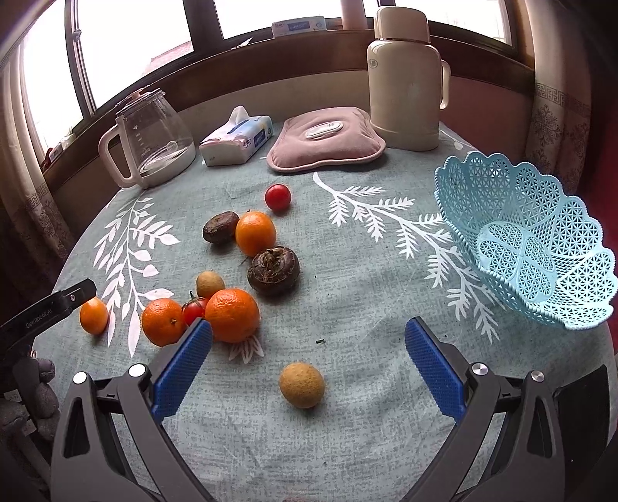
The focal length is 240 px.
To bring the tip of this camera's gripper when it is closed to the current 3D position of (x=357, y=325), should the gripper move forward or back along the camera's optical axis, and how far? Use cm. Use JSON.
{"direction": "forward", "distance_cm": 2.9}

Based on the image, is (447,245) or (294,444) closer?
(294,444)

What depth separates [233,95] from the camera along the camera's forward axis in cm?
47.4

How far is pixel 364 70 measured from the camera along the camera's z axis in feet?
1.439

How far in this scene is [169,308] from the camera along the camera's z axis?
157 millimetres

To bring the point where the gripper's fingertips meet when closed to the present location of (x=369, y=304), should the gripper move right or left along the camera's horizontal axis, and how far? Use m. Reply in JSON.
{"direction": "right", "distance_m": 0.045}

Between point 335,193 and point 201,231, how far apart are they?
6.41 inches

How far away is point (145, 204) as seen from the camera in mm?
344

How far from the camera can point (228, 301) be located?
147mm

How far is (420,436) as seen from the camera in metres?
0.096

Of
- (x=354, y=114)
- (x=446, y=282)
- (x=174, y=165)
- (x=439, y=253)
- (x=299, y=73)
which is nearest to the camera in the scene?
(x=446, y=282)

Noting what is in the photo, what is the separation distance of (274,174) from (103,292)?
0.936ft

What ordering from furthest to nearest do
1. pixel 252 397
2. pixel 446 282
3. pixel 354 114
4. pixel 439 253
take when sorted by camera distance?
pixel 354 114 > pixel 439 253 > pixel 446 282 > pixel 252 397

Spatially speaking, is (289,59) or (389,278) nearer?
(389,278)

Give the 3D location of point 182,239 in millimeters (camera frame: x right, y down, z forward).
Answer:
(-150, -17, 261)

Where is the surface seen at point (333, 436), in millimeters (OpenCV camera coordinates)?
(16, 107, 108)

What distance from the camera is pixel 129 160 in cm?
35.5

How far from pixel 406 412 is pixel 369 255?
0.129 metres

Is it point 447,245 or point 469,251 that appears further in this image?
point 447,245

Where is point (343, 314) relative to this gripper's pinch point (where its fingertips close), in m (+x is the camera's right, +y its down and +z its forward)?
(0.025, 0.007, 0.036)

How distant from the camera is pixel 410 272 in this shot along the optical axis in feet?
0.586

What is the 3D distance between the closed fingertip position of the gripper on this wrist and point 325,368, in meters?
0.042

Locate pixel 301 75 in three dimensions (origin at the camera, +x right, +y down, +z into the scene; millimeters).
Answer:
(-11, -425, 449)

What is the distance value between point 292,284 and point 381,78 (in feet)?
1.065

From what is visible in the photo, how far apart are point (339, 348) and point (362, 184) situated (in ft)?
0.630

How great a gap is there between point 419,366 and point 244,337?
0.114 metres

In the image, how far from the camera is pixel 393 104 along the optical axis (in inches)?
11.51
